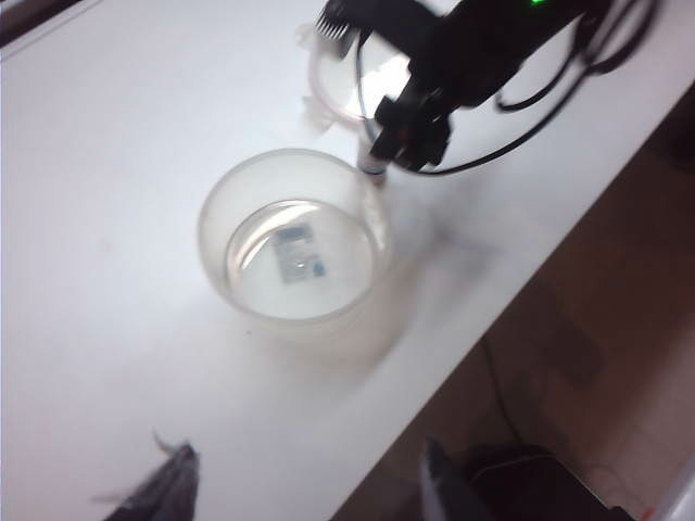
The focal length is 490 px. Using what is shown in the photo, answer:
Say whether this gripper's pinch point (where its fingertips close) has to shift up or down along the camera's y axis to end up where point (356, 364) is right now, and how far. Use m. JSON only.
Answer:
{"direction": "down", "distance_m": 0.052}

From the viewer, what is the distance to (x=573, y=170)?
518mm

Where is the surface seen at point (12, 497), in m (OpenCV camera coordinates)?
(-0.265, 0.182, 0.377)

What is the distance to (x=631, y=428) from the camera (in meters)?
1.17

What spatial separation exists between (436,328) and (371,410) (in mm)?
93

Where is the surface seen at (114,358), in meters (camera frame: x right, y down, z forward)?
(-0.205, 0.082, 0.420)

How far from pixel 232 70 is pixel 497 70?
0.33m

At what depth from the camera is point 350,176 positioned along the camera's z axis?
1.618 ft

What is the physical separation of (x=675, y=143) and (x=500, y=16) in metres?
1.50

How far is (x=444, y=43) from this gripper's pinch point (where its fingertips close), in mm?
285

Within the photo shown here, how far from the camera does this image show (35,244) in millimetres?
450

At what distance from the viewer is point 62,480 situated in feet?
1.26

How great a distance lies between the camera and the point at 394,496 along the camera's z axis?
1.07 m

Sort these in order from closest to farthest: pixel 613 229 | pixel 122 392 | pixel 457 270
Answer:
pixel 122 392, pixel 457 270, pixel 613 229

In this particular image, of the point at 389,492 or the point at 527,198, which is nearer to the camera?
the point at 527,198

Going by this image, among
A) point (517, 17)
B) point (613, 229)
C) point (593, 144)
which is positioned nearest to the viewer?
point (517, 17)

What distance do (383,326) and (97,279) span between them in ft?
0.85

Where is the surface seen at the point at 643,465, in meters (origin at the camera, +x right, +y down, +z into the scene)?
(0.661, 0.469, 1.140)

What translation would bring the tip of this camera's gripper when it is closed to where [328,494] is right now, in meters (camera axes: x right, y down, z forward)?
(-0.013, 0.147, 0.299)

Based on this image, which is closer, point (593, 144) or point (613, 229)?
point (593, 144)

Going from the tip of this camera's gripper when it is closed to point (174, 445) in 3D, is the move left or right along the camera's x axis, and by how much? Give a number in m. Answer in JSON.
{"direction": "left", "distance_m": 0.138}

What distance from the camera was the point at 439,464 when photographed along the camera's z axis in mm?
91

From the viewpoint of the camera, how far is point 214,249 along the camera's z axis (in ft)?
1.51

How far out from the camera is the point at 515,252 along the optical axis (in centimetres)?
48.0

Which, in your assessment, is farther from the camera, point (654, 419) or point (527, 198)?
point (654, 419)

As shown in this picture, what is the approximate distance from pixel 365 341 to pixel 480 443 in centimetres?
81.5

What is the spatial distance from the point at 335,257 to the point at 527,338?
2.948 ft
